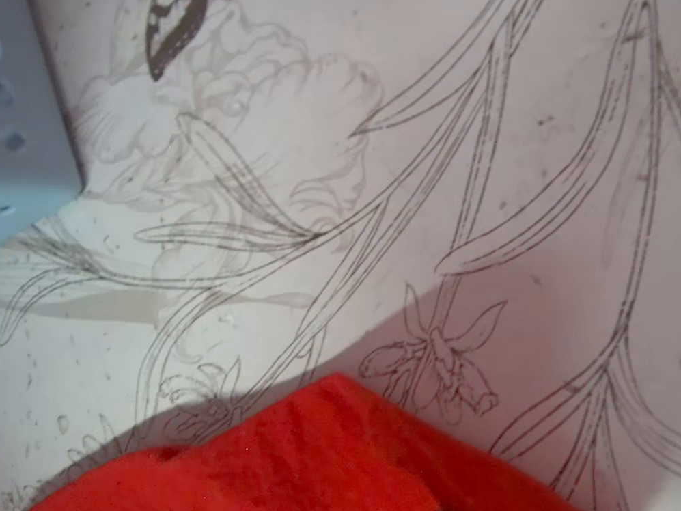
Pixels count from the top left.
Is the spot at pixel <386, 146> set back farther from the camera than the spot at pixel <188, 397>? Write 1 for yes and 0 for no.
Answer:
0
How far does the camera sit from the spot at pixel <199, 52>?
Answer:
0.161 meters.
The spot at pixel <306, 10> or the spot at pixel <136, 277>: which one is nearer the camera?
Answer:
The spot at pixel <306, 10>.
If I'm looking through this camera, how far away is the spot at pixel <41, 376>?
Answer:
0.196 meters.
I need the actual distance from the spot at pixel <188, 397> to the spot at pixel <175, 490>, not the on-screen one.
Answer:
0.027 meters.
